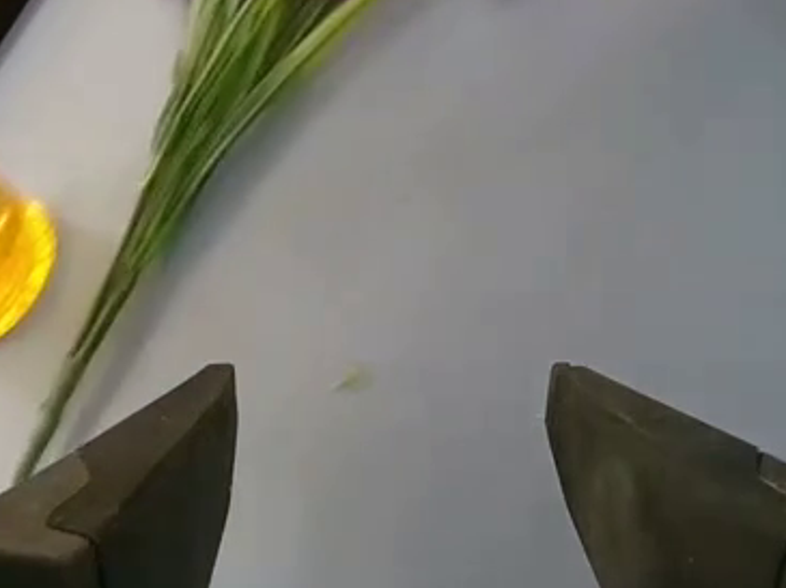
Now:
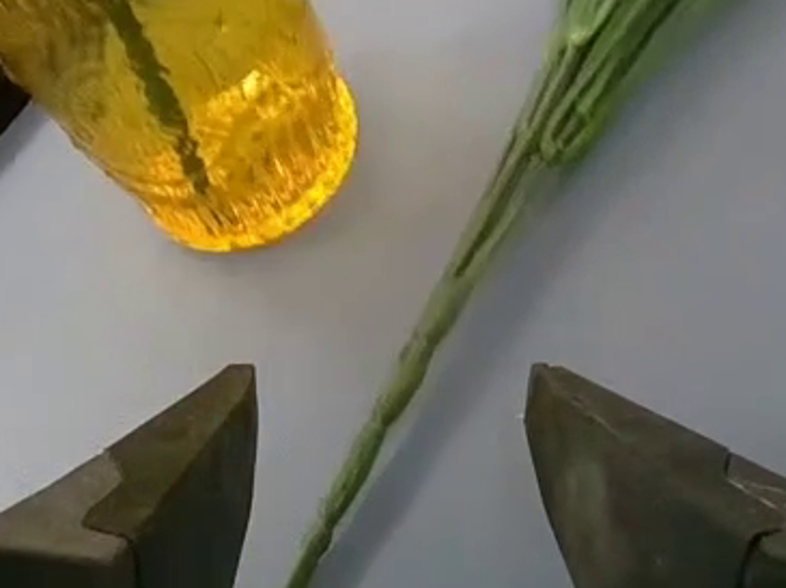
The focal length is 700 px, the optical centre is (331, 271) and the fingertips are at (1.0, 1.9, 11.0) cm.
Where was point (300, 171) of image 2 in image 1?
[10, 285]
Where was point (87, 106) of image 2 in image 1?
out of view
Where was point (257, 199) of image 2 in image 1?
out of view
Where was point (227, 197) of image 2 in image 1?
out of view
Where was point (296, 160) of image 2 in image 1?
[4, 279]
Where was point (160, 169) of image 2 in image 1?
out of view
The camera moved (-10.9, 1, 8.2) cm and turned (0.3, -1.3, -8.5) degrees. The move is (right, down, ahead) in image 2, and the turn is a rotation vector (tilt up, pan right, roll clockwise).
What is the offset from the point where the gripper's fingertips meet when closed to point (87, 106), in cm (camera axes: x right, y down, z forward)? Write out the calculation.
In image 1: out of view, so can't triangulate
Depth by eye ≈ 14.2 cm
Right of the camera = (x − centre x) × depth / focal length = (87 − 331) × 14.2 / 700 = -4.9 cm
Down from the camera = (y − centre y) × depth / focal length = (106 − 271) × 14.2 / 700 = -3.3 cm
From the fingertips = (right, down, depth) − fingertips = (-4.9, -3.3, 14.2) − (1.0, 1.9, 11.0) = (-5.9, -5.2, 3.2) cm
Between the fingers? no
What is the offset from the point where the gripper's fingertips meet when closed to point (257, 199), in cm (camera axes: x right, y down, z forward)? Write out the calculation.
In image 1: out of view, so can't triangulate
Depth by eye ≈ 16.9 cm
Right of the camera = (x − centre x) × depth / focal length = (257 − 331) × 16.9 / 700 = -1.8 cm
Down from the camera = (y − centre y) × depth / focal length = (199 − 271) × 16.9 / 700 = -1.7 cm
From the fingertips = (right, down, depth) − fingertips = (-1.8, -1.7, 16.9) − (1.0, 1.9, 11.0) = (-2.8, -3.6, 5.9) cm
Between the fingers? no
